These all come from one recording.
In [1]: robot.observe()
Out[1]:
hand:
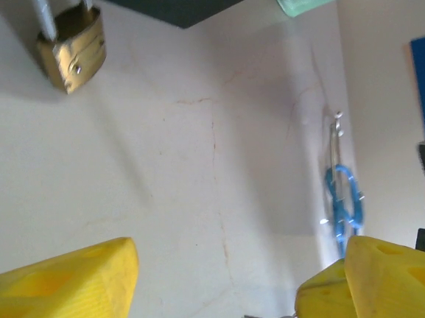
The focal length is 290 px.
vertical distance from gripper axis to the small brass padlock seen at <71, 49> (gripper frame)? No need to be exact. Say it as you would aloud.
six centimetres up
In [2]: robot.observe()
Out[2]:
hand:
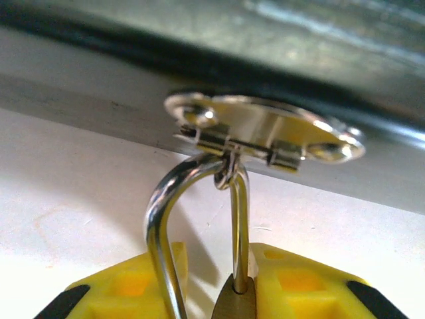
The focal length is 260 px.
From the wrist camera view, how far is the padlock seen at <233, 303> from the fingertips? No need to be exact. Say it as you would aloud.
two centimetres
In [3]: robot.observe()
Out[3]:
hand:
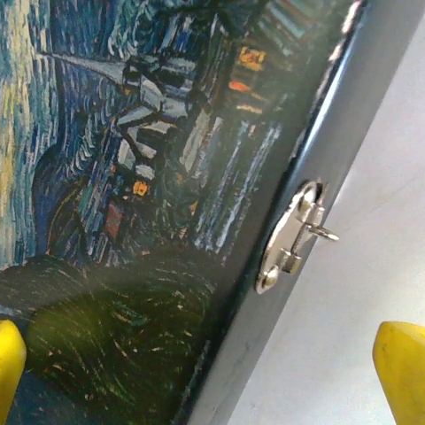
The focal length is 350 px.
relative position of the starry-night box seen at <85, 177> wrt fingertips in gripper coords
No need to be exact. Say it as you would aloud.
three centimetres left, then four centimetres up, then one centimetre forward
